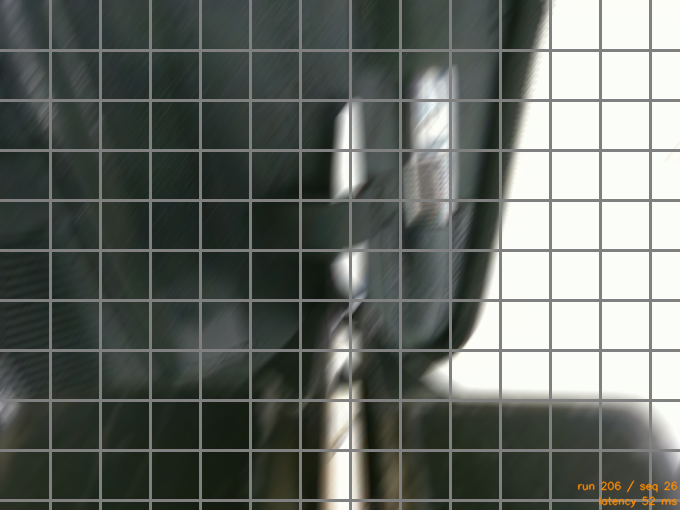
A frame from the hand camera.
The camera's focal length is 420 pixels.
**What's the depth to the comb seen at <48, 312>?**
Somewhere near 109 millimetres.

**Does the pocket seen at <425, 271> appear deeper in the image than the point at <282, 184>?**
yes

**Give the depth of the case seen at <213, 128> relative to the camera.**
I'd say 101 millimetres.

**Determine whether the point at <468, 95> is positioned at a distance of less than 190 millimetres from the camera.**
yes

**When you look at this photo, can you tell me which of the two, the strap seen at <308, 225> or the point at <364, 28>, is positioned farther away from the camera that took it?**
The strap seen at <308, 225> is farther.

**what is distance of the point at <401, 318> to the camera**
It's about 164 millimetres away.

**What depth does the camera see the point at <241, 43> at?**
That's 92 millimetres.

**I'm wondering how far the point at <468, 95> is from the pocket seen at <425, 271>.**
I get 59 millimetres.

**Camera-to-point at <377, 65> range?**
About 105 millimetres from the camera.

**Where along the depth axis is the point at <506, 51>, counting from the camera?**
113 millimetres, roughly.

